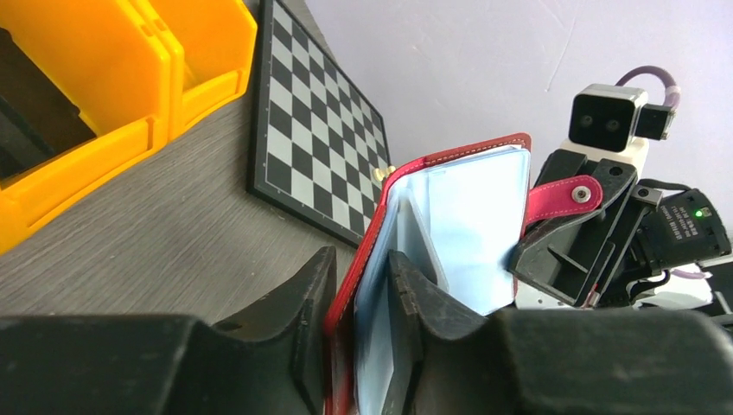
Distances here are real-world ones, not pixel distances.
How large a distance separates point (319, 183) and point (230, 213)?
12.9 centimetres

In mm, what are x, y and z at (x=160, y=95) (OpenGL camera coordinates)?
(-125, 69, -225)

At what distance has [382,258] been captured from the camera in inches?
5.18

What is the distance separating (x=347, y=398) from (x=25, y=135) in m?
0.226

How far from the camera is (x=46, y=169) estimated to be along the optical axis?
0.568ft

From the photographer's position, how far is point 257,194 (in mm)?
347

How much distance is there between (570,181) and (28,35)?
33.0 cm

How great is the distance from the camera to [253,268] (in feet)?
1.078

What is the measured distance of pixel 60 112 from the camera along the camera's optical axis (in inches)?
8.90

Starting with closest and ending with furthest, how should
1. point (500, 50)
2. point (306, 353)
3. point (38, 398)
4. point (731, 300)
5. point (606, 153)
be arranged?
point (38, 398) < point (306, 353) < point (606, 153) < point (731, 300) < point (500, 50)

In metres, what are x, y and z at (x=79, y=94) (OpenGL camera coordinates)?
(-0.180, 0.072, -0.233)

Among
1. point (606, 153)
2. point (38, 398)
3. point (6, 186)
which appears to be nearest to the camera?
point (38, 398)

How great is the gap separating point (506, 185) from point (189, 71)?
0.977 feet

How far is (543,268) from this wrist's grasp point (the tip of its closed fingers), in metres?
0.137

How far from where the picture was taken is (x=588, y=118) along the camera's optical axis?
0.272 meters

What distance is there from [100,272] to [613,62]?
0.742 meters

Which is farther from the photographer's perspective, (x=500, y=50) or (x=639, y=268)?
(x=500, y=50)

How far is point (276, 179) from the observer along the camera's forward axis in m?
0.365

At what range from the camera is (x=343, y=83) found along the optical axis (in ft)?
1.974

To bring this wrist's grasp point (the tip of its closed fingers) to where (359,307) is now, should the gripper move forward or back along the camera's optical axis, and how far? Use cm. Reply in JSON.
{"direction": "back", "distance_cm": 2.6}

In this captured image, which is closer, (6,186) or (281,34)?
(6,186)

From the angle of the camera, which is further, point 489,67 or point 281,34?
point 489,67

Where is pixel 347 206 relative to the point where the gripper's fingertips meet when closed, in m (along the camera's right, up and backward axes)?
(-0.020, 0.021, -0.326)

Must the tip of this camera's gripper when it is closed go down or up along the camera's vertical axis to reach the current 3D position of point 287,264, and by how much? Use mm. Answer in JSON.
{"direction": "down", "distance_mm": 37}

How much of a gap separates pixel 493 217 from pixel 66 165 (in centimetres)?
21.1

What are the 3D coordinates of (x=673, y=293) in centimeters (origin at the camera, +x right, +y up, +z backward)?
(35.5, -9.8, -42.6)

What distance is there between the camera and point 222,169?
336 millimetres
